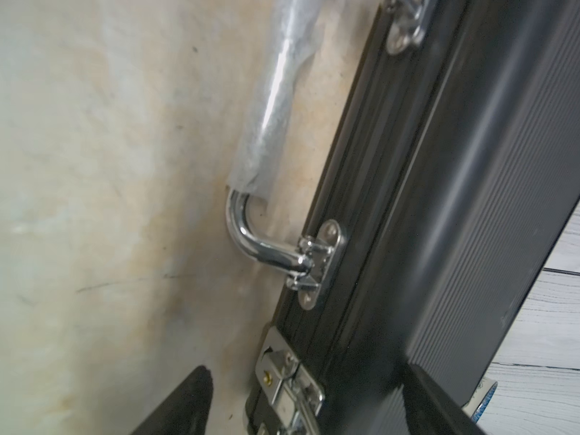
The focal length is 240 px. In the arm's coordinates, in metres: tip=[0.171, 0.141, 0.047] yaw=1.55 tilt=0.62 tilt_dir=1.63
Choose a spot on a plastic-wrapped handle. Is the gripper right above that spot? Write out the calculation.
Plastic-wrapped handle: at (262, 240)
Spot straight below the gripper: (304, 362)
Error right in the image ≈ -0.004 m
Error up in the image ≈ 0.042 m
Image right, in the arm's axes = (cos(yaw), sin(yaw)) = (cos(1.55), sin(1.55)) = (0.021, 1.000)
Image up, in the arm's axes = (-sin(yaw), cos(yaw)) = (-1.000, 0.021)
Move = error right * image right + error up * image up = -0.004 * (0.021, 1.000) + 0.042 * (-1.000, 0.021) = (-0.042, -0.003) m
Goal = tip + move = (0.171, 0.141) + (-0.042, -0.003) = (0.129, 0.138) m
Distance to move = sqrt((-0.042)^2 + (-0.003)^2) = 0.042 m
Lined up (within 0.02 m)? 0.042 >= 0.02, so no
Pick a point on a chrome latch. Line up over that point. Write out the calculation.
Chrome latch: at (288, 384)
Spot straight below the gripper: (304, 362)
Error right in the image ≈ -0.006 m
Error up in the image ≈ -0.011 m
Image right, in the arm's axes = (cos(yaw), sin(yaw)) = (cos(1.55), sin(1.55)) = (0.021, 1.000)
Image up, in the arm's axes = (-sin(yaw), cos(yaw)) = (-1.000, 0.021)
Move = error right * image right + error up * image up = -0.006 * (0.021, 1.000) + (-0.011) * (-1.000, 0.021) = (0.011, -0.006) m
Goal = tip + move = (0.171, 0.141) + (0.011, -0.006) = (0.182, 0.135) m
Distance to move = sqrt(0.011^2 + (-0.006)^2) = 0.013 m
Lined up to begin with (within 0.02 m)? 0.013 < 0.02, so yes
